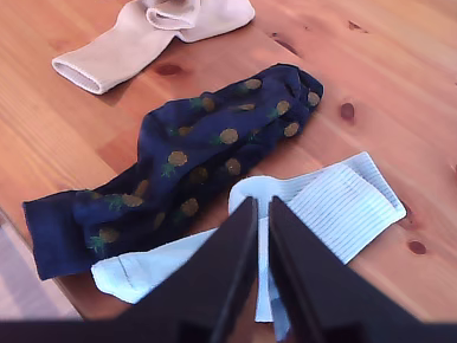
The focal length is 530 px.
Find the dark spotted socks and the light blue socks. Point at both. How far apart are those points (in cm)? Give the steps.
Dark spotted socks: at (187, 156), depth: about 42.6 cm
Light blue socks: at (324, 211), depth: about 43.0 cm
Gap in the image plane: about 11.8 cm
Depth gap = 43.0 - 42.6 = 0.4 cm
Distance = sqrt(gap in the image plane^2 + depth gap^2) = sqrt(11.8^2 + 0.4^2) = 11.8 cm
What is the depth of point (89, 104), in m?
0.514
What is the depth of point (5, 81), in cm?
52.8
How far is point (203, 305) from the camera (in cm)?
8.2
